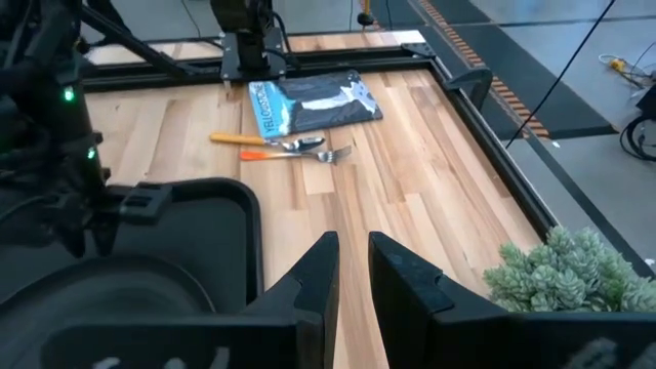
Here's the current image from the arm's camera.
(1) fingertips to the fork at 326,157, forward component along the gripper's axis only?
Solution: 41.4cm
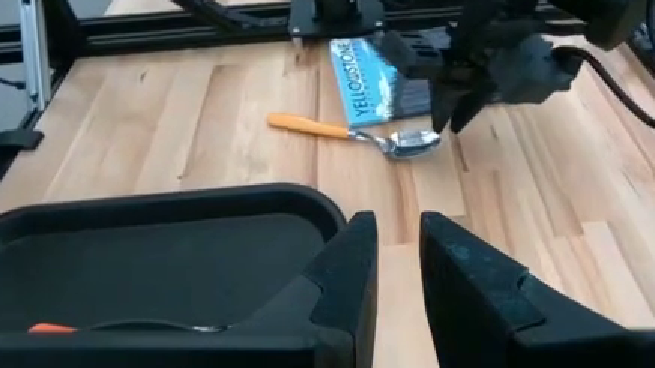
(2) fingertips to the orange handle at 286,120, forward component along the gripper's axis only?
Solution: 41.8cm
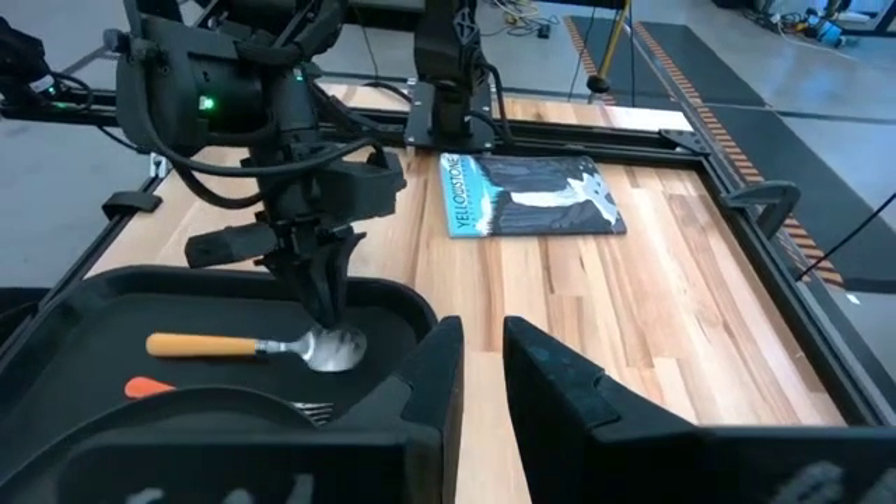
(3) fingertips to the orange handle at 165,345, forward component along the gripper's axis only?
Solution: 24.5cm
